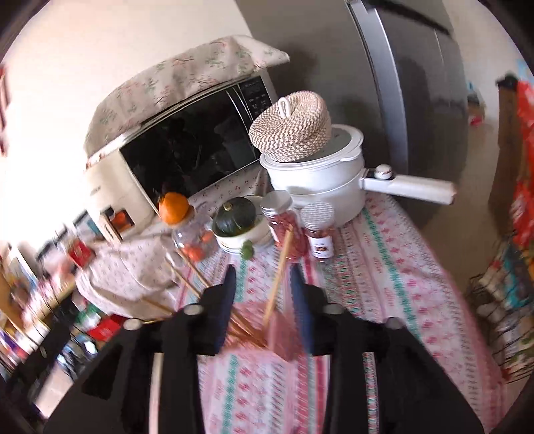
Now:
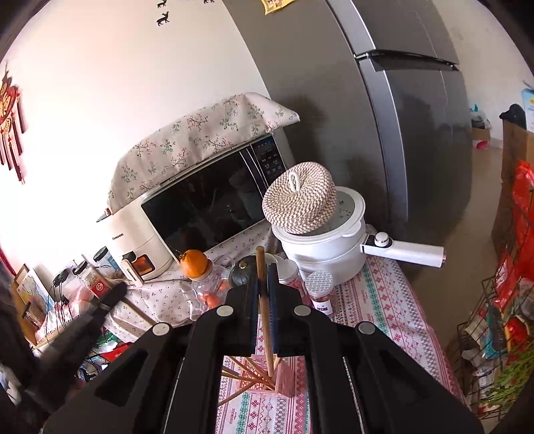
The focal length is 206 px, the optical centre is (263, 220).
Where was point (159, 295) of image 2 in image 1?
[138, 254]
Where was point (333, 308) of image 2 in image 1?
[334, 248]
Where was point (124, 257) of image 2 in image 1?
[102, 213]
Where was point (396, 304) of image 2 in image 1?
[404, 247]
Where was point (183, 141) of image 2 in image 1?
[166, 79]
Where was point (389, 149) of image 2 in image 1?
[384, 86]
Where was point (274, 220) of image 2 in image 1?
[262, 142]
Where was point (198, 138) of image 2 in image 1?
[182, 76]
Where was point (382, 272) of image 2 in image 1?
[385, 215]
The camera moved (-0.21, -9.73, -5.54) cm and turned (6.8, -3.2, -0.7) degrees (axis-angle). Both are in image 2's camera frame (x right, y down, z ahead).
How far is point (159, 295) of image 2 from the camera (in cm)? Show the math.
In image 1: (138, 254)
Lens distortion: too large to triangulate
Depth ≈ 64.7 cm
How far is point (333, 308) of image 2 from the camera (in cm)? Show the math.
In image 1: (334, 248)
Lens distortion: too large to triangulate
Depth ≈ 41.5 cm
